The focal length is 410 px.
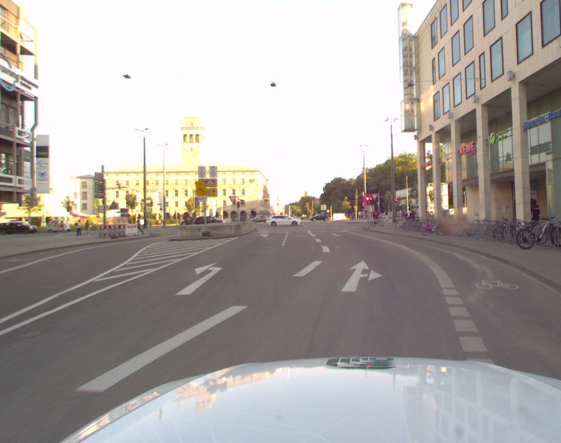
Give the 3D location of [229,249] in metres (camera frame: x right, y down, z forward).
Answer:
(-1.82, 1.08, 16.94)

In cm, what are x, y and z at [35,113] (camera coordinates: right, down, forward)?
(-2067, -943, 4012)

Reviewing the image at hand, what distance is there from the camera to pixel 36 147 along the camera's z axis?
131 feet

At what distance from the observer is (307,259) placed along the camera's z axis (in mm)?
12551

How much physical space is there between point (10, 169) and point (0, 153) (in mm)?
2214

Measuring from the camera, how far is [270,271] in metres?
9.98

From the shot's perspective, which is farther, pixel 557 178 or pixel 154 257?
pixel 557 178

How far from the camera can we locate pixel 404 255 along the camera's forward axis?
13.0 metres

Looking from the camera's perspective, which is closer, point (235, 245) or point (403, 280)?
point (403, 280)

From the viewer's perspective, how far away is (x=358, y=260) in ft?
39.4

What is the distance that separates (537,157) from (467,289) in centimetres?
2445

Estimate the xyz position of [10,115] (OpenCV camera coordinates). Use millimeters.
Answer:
(-22264, -9029, 39516)

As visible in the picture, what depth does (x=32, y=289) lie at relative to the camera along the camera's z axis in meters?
9.42

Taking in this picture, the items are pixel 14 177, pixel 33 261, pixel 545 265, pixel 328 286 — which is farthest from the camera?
pixel 14 177

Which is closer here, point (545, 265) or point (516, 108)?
point (545, 265)

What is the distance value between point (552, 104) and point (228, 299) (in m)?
26.4

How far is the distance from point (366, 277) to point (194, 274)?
407 cm

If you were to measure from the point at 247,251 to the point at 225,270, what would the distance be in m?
5.24

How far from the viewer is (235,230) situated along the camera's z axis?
2873 cm

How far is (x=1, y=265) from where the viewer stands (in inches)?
628

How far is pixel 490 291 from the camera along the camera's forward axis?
22.0ft

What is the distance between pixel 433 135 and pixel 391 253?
28.1 meters

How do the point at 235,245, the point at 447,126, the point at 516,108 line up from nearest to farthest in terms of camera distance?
the point at 235,245
the point at 516,108
the point at 447,126
